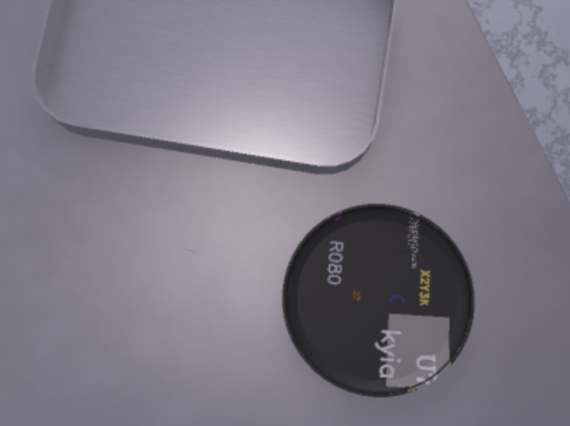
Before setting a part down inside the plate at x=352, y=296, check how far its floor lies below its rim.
0.8 cm

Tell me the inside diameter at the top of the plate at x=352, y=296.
13.6 cm

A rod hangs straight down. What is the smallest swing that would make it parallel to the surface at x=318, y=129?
90 degrees

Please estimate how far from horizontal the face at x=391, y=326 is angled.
0 degrees

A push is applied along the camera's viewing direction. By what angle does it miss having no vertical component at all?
80 degrees

